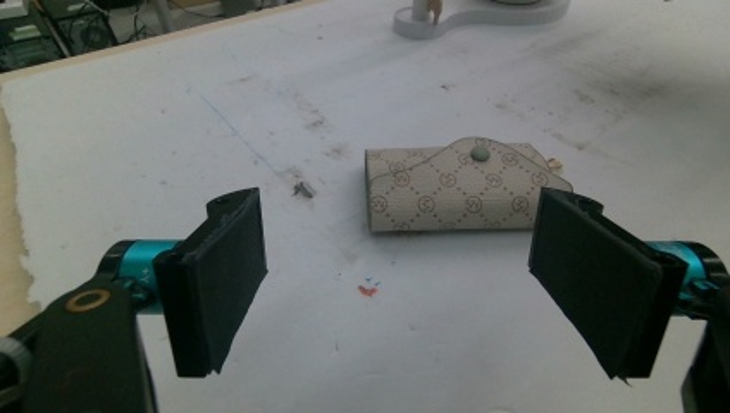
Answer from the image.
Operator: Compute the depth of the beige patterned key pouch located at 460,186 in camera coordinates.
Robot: 19.5 cm.
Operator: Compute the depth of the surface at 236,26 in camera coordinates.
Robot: 41.6 cm.
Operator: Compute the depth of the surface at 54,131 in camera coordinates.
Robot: 27.5 cm.
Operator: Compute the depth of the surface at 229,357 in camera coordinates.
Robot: 16.0 cm.
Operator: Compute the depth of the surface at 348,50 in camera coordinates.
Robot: 37.3 cm.
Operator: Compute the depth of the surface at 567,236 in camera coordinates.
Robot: 9.1 cm.
